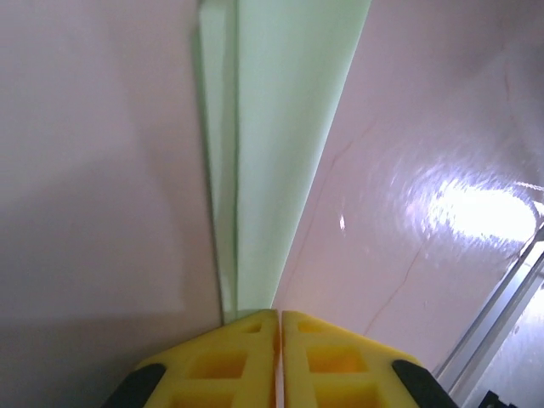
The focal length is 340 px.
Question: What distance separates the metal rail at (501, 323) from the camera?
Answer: approximately 225 mm

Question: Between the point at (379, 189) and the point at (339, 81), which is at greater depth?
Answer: the point at (379, 189)

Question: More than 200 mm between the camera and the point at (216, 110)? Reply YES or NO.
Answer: NO

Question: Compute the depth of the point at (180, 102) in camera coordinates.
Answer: approximately 64 mm

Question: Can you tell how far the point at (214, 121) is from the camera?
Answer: approximately 69 mm

